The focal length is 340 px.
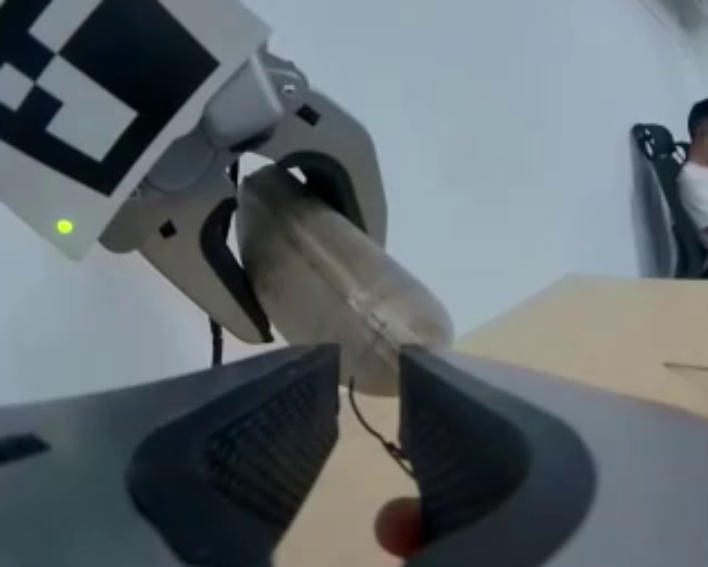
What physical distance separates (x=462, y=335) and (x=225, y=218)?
630 millimetres

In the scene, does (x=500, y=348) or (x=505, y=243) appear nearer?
(x=500, y=348)

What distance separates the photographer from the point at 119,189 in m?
0.084

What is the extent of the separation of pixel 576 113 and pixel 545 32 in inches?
11.39

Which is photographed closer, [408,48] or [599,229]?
[408,48]

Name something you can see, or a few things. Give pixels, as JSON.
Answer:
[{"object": "thin zip cord", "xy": [370, 424]}]

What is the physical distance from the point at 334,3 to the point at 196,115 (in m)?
0.601

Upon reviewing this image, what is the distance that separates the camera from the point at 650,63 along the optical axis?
1330 mm

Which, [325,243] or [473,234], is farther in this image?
[473,234]

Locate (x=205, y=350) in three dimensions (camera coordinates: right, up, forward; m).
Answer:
(-0.206, -0.101, 0.473)

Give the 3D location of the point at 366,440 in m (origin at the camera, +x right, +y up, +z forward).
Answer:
(0.015, -0.205, 0.450)

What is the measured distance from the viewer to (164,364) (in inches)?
17.71

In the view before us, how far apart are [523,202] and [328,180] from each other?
754mm

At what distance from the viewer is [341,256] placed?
151 mm

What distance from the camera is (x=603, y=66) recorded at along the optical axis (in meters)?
0.988

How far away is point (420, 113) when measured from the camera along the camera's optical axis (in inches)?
23.28

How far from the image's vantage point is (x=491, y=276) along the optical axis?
72.8 cm

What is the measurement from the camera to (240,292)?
0.168 metres
